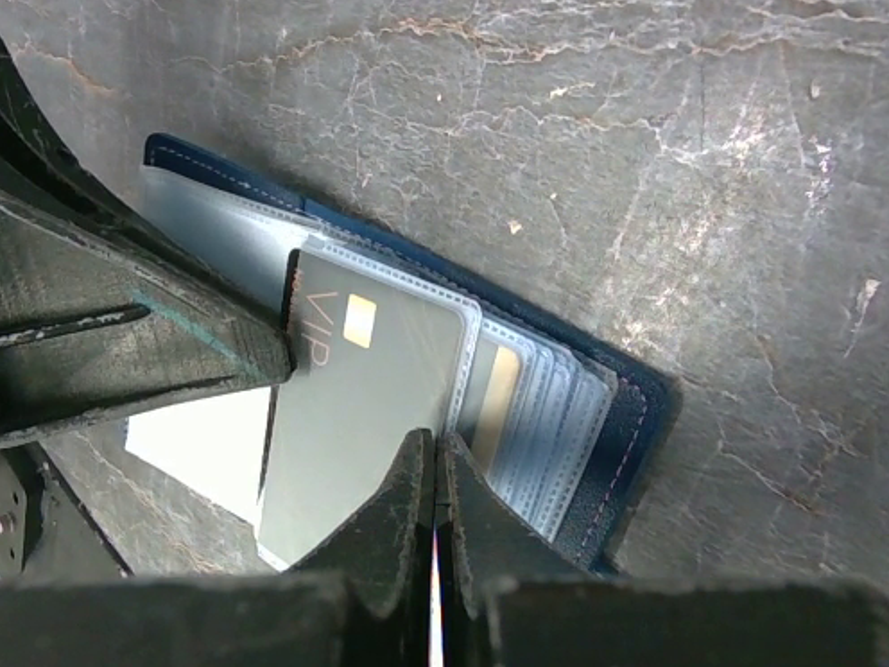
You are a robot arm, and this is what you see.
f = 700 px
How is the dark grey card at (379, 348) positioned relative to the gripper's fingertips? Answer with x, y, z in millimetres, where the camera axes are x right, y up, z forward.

[-13, 21, 11]

